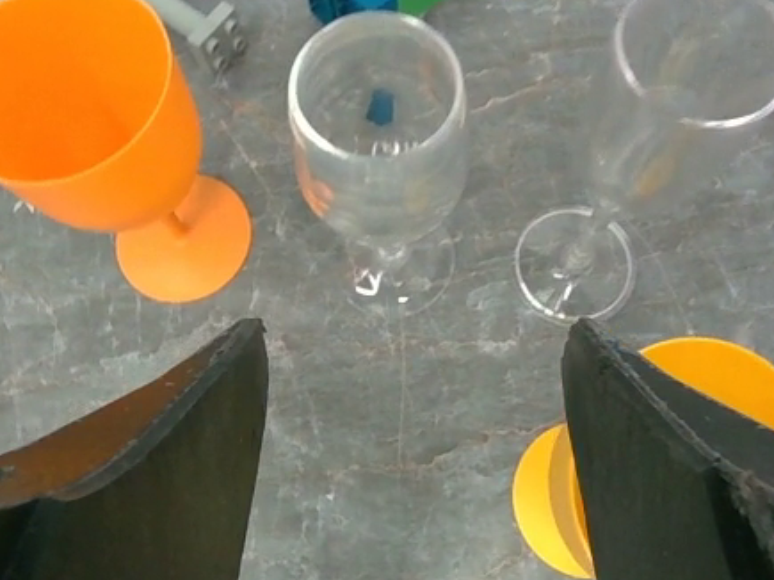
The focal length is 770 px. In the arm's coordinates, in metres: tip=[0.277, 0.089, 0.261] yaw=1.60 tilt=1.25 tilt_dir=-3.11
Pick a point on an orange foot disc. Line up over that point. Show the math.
Orange foot disc: at (185, 265)
Going straight down, the gripper lands at: (420, 459)
Offset right in the picture ≈ -0.127 m
Offset up in the picture ≈ 0.101 m
Picture right, in the arm's axes = (cos(yaw), sin(yaw)) = (cos(1.60), sin(1.60)) = (-0.029, 1.000)
Picture up, in the arm's axes = (-sin(yaw), cos(yaw)) = (-1.000, -0.029)
Move = offset right × picture right + offset up × picture up = -0.127 × (-0.029, 1.000) + 0.101 × (-1.000, -0.029) = (-0.097, -0.130) m
Target = tip + move = (0.277, 0.089) + (-0.097, -0.130) = (0.180, -0.041) m
Length of the move = √((-0.097)² + (-0.130)²) = 0.162 m
Lined up to begin with (within 0.02 m)? 0.162 ≥ 0.02, so no
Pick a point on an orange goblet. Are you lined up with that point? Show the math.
Orange goblet: at (73, 111)
Going straight down, the gripper lands at: (420, 459)
Offset right in the picture ≈ -0.147 m
Offset up in the picture ≈ 0.132 m
Picture right, in the arm's axes = (cos(yaw), sin(yaw)) = (cos(1.60), sin(1.60)) = (-0.029, 1.000)
Picture up, in the arm's axes = (-sin(yaw), cos(yaw)) = (-1.000, -0.029)
Move = offset right × picture right + offset up × picture up = -0.147 × (-0.029, 1.000) + 0.132 × (-1.000, -0.029) = (-0.128, -0.151) m
Target = tip + move = (0.277, 0.089) + (-0.128, -0.151) = (0.149, -0.062) m
Length of the move = √((-0.128)² + (-0.151)²) = 0.198 m
Lined up (within 0.02 m)? 0.198 ≥ 0.02, so no
